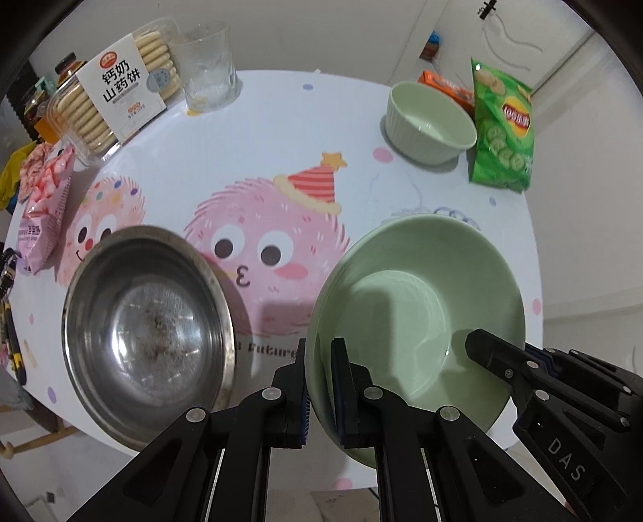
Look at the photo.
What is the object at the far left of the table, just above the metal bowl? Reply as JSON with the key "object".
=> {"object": "pink packet"}
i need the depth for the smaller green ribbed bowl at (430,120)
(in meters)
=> 0.264 metres
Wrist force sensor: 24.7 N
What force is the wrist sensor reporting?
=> The wrist sensor is reporting a force of 24.7 N.
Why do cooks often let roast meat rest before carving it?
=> Resting helps the meat hold on to its juices, so less runs out when it is cut.
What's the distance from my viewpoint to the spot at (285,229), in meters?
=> 0.226 metres
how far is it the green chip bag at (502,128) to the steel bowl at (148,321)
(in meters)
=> 0.456 metres
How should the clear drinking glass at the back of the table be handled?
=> Grip it gently and keep it upright.
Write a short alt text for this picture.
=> Black robot grippers reach over a round table with bowls and snacks on a cartoon-patterned cover.
